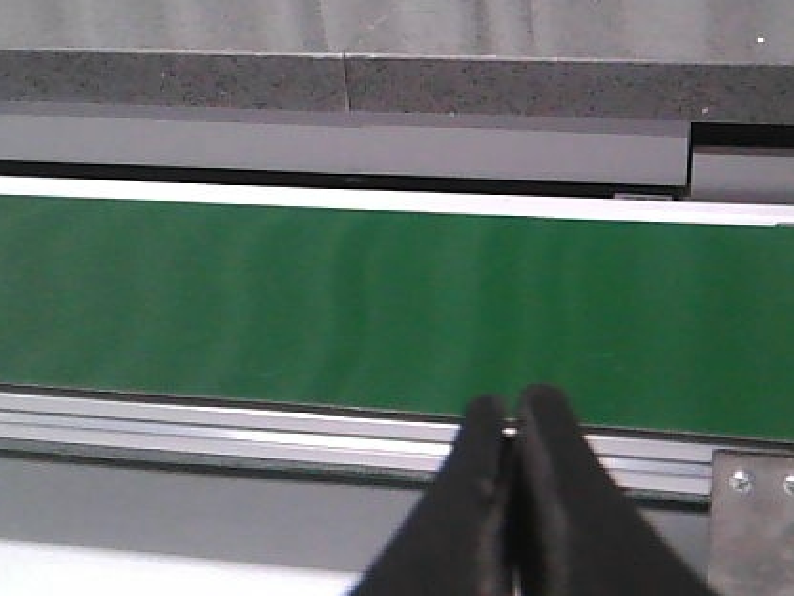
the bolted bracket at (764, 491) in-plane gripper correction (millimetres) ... right by 77 / down by 117
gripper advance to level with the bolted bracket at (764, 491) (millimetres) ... 149
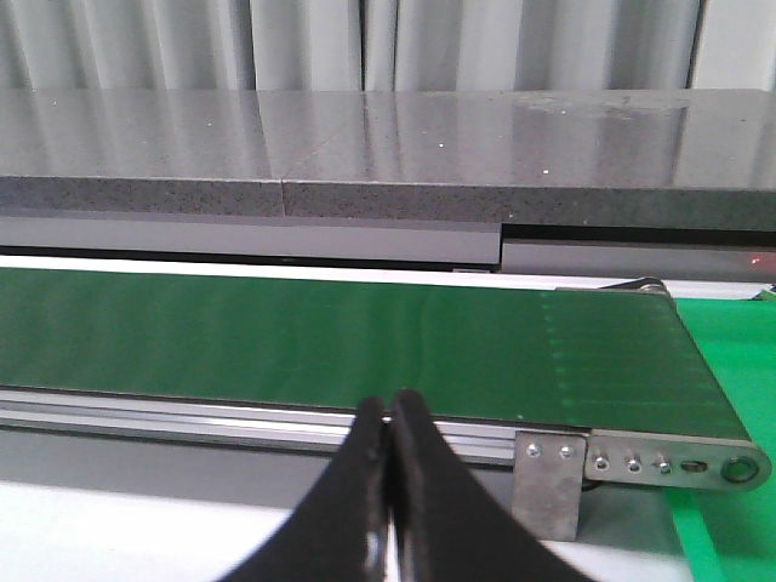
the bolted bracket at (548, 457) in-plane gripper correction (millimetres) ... right by 77 / down by 117
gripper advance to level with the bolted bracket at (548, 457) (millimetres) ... 150
